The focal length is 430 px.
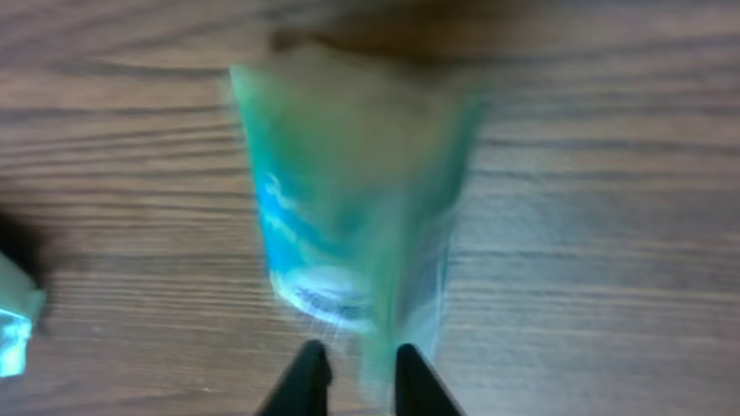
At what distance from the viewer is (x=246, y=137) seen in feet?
0.421

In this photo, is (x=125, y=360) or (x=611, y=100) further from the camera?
(x=125, y=360)

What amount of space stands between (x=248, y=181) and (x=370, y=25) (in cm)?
6.3

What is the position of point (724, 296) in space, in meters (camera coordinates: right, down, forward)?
(0.110, 0.028, 0.130)

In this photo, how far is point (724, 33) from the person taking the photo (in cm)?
9.2

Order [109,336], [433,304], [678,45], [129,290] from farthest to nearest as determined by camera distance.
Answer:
[109,336] → [129,290] → [433,304] → [678,45]

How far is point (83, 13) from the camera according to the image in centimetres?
11.5

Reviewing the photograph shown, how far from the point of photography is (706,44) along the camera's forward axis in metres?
0.094

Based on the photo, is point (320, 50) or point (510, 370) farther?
point (510, 370)

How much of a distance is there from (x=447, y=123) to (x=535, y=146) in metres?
0.024

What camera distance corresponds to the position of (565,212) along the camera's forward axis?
12.3 centimetres

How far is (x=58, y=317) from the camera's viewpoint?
0.202 metres

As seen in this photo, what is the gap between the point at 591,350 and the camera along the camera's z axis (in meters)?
0.153

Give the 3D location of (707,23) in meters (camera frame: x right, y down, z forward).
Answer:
(0.073, -0.040, 0.091)

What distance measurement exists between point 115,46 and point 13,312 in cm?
10.0

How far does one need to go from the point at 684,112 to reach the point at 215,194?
135mm

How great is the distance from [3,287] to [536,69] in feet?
0.608

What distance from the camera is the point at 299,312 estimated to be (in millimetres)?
168

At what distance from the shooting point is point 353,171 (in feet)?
0.464

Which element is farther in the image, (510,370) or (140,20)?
(510,370)

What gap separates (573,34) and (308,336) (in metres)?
0.142

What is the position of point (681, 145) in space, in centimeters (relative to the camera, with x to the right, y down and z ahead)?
(7.9, -1.6, 10.7)

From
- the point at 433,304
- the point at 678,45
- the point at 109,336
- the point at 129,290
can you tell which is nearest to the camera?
the point at 678,45
